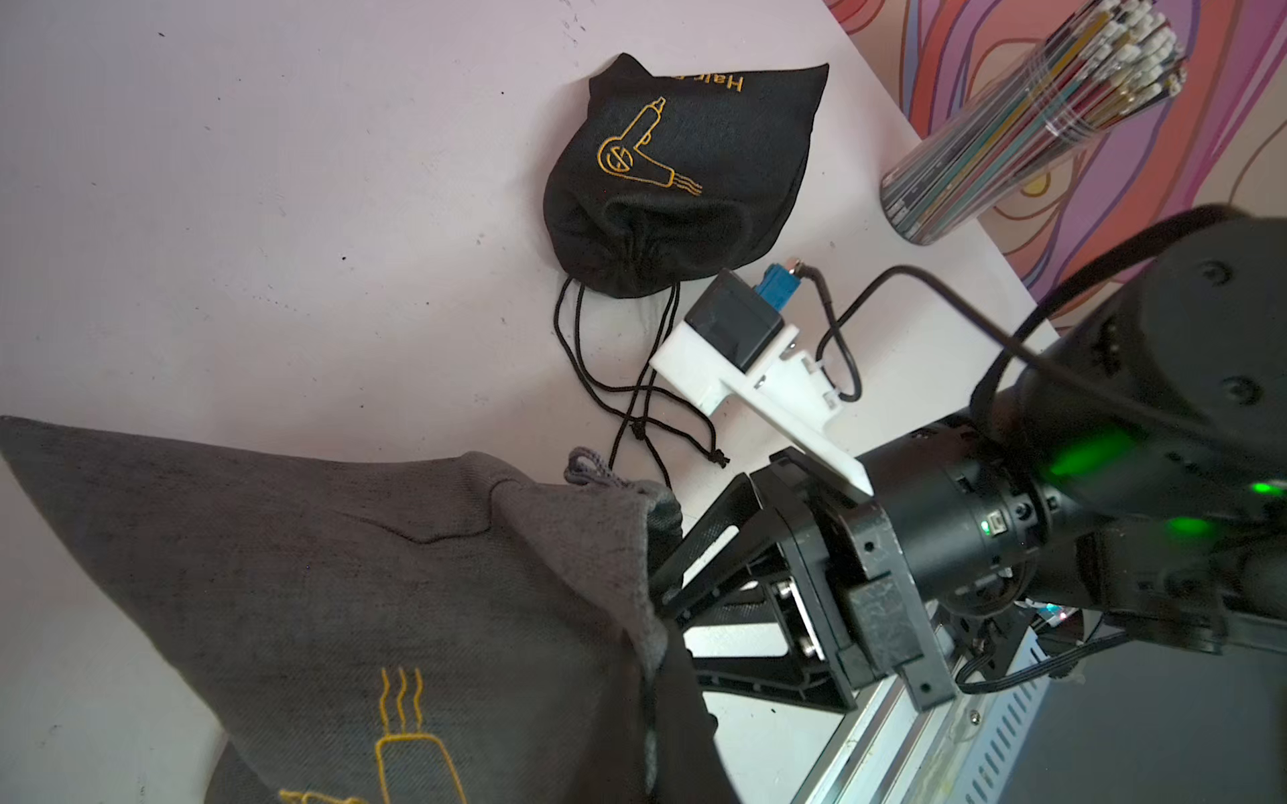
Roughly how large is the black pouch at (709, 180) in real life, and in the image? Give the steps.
Real span: about 17.8 cm
Edge pixels: (551, 172), (799, 185)
Span in pixels = sqrt((799 - 551)^2 + (185 - 172)^2) = 248 px
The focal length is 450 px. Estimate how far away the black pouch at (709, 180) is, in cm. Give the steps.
Distance = focal length * real span / span in pixels = 450 * 17.8 / 248 = 32.3 cm
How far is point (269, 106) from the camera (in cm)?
28.4
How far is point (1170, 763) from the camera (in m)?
0.403
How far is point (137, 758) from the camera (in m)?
0.201
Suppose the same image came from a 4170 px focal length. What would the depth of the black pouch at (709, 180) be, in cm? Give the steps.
Distance = focal length * real span / span in pixels = 4170 * 17.8 / 248 = 299.3 cm
